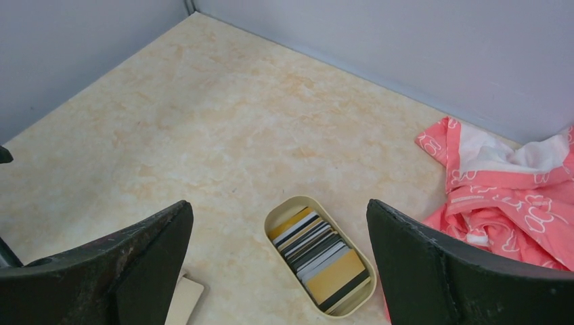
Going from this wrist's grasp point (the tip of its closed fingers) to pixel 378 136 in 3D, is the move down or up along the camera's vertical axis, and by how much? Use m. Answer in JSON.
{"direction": "up", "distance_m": 0.077}

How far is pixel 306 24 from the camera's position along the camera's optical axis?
68.5 centimetres

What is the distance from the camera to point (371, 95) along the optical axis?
653 mm

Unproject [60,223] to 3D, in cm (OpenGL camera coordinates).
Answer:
(-41.2, -10.8, -52.6)

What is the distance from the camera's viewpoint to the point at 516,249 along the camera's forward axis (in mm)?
379

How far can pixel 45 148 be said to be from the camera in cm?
62.3

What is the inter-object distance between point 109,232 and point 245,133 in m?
0.310

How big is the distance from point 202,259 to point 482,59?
23.27 inches

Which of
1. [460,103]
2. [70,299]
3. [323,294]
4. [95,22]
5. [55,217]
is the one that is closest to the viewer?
[70,299]

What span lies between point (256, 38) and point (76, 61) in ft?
1.486

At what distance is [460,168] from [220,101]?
50.9 cm

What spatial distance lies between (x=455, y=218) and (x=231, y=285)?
14.11 inches

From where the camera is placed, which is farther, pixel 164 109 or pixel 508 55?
pixel 164 109

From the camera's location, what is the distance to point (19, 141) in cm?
63.8

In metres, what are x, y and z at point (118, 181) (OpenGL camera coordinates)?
(-0.330, -0.032, -0.567)

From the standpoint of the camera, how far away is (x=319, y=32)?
0.677 m

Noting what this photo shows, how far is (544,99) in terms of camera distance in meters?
0.496

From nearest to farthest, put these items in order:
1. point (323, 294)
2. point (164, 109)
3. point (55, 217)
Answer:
point (323, 294) → point (55, 217) → point (164, 109)

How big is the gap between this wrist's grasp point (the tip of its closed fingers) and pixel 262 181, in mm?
402

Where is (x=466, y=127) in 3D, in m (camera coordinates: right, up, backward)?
(0.347, 0.071, -0.561)

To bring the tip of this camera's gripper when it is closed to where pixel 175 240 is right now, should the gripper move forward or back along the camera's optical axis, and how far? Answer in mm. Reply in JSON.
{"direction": "back", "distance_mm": 26}

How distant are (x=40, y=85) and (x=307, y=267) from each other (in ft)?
2.438

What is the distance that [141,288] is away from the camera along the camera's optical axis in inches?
3.68

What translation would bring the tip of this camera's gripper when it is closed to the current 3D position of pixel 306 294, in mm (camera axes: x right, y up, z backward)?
(30, -158, -251)

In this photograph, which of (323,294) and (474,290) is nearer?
(474,290)

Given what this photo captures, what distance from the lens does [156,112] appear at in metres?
0.661
